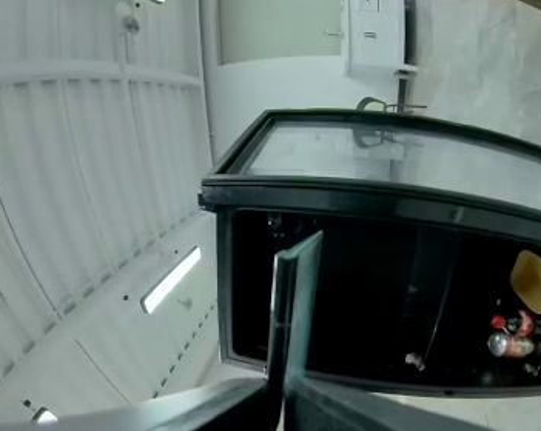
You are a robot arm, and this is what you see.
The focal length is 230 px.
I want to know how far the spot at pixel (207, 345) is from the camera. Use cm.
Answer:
340.7 centimeters.
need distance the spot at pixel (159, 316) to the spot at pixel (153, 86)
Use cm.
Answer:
282.2 centimeters.
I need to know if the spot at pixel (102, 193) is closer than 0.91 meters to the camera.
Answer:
Nope.
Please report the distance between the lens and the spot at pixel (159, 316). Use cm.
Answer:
270.5 centimeters.
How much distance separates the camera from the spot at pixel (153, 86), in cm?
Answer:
249.1 centimeters.
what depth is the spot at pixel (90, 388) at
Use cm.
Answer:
153.4 centimeters.
